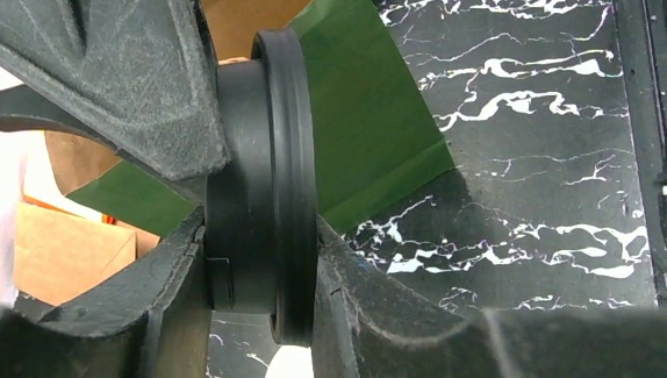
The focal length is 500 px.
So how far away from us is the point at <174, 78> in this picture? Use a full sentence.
The estimated depth of the point at <174, 78> from the camera is 3.6 in.

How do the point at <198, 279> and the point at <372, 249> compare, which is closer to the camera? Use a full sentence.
For the point at <198, 279> versus the point at <372, 249>, closer to the camera is the point at <198, 279>.

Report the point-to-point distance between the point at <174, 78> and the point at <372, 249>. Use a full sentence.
As the crow flies, the point at <174, 78> to the point at <372, 249> is 15.7 in.

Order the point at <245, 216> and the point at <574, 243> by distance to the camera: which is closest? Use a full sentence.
From the camera's viewpoint, the closer of the point at <245, 216> and the point at <574, 243> is the point at <245, 216>.

